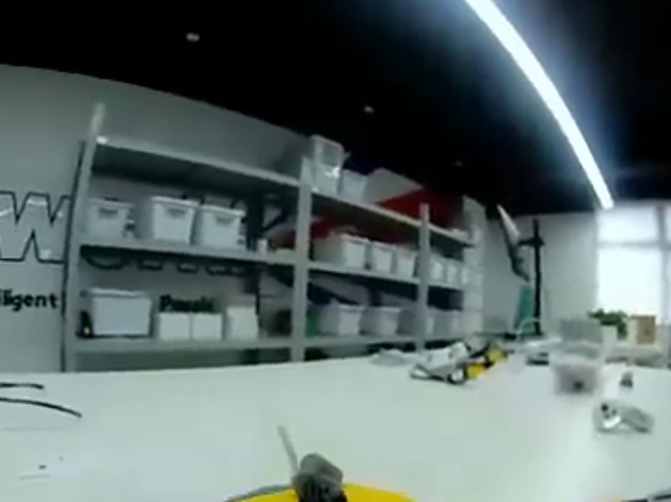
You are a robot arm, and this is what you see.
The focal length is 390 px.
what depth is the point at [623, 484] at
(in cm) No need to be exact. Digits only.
32
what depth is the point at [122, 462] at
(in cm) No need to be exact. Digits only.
37
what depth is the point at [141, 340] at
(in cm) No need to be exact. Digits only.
211
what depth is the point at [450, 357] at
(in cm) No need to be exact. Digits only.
115
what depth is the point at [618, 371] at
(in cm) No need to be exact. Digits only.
120
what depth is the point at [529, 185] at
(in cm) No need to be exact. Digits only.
509
